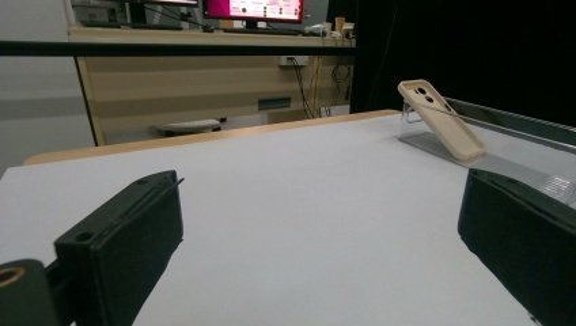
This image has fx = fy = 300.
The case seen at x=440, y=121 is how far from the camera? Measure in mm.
478 millimeters
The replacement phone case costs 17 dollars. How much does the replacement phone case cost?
It costs 17 dollars.
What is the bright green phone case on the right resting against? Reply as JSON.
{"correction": "the phone case is beige, not bright green", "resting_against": "a clear plastic box"}
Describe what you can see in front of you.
My two dark gripper jaws are over a white tabletop with a phone case and a clear box on the right, and a desk with screens stands in the background.
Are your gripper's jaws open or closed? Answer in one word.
Open
